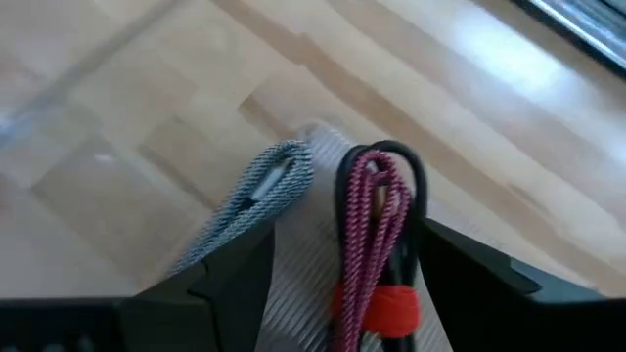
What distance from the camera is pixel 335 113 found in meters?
0.172

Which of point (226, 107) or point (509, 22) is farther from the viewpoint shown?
point (509, 22)

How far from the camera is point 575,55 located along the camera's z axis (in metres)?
0.205

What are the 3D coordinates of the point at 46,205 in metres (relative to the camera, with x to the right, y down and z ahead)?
(-0.124, 0.014, 0.142)

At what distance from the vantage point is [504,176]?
17.5cm

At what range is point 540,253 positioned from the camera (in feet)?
0.545

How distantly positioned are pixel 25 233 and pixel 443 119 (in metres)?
0.213

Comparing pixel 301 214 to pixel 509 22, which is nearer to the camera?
pixel 301 214

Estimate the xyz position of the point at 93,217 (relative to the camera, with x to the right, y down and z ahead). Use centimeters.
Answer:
(-10.4, 1.9, 14.3)

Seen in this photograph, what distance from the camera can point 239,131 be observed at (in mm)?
163

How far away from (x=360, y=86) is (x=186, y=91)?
0.094 metres

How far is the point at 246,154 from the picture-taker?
0.525 ft

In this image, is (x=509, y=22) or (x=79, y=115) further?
(x=509, y=22)

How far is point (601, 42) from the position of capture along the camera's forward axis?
0.672 ft

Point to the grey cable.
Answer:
[256,191]

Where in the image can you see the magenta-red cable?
(372, 220)

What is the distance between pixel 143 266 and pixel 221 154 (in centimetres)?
6.2

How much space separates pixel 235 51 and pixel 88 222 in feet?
0.369

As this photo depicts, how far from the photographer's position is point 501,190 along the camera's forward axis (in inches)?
6.80
